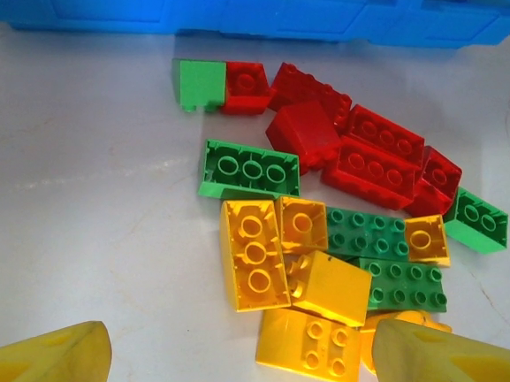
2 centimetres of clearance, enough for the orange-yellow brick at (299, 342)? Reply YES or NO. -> NO.
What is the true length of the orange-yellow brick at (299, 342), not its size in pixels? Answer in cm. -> 5.9 centimetres.
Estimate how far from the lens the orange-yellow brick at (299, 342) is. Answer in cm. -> 19.2 centimetres.
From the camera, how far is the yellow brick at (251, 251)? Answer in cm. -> 20.4 centimetres.
